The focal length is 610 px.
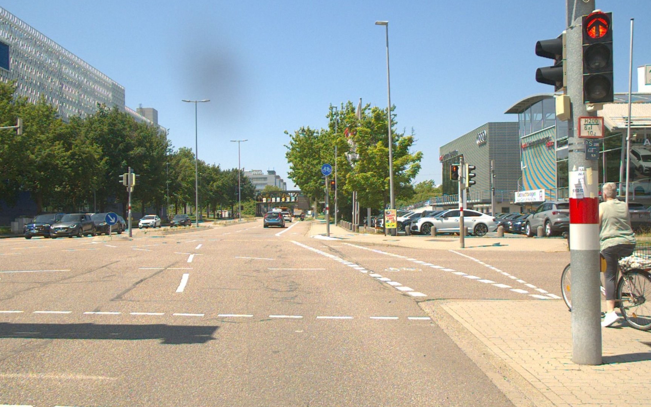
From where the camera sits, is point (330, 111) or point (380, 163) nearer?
point (380, 163)

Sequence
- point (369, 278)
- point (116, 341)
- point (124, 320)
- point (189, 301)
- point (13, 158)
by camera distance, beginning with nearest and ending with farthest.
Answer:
point (116, 341) → point (124, 320) → point (189, 301) → point (369, 278) → point (13, 158)

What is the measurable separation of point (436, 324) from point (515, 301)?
7.49 ft

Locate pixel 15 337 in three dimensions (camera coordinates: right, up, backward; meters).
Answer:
(-3.53, -1.45, -6.97)

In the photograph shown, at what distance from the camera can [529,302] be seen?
9.63 meters

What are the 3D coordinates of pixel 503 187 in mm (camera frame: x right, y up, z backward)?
(21970, 1882, -75529)

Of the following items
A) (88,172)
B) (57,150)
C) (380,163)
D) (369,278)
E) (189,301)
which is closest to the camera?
(189,301)

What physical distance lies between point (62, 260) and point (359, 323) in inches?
487

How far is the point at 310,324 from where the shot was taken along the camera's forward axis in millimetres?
7962

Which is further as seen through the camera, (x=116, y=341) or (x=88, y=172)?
(x=88, y=172)

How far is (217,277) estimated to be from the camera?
42.9ft

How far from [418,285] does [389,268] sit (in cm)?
305

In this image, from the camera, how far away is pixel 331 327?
7.73 metres

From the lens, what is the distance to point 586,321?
26.3ft

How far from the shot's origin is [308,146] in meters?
66.2

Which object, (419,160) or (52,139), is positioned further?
(52,139)

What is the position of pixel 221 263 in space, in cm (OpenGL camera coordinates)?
(-278, -153, -1638)

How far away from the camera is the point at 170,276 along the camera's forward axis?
13054mm

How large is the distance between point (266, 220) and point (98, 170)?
24248mm

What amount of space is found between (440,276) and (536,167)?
163ft

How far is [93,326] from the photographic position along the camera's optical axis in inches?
300

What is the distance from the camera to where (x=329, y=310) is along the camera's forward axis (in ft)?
29.2

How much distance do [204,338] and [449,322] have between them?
3.20 m
